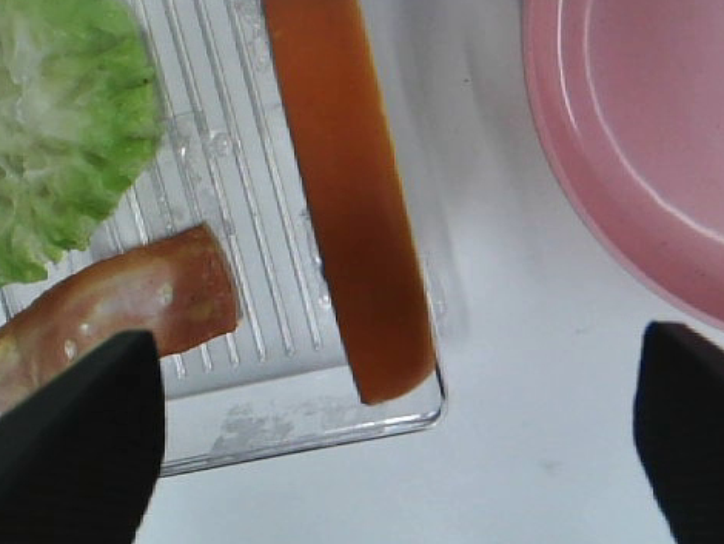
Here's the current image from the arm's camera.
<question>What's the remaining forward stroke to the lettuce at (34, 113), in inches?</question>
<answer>6.1</answer>
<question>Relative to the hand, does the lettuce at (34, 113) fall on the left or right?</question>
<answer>left</answer>
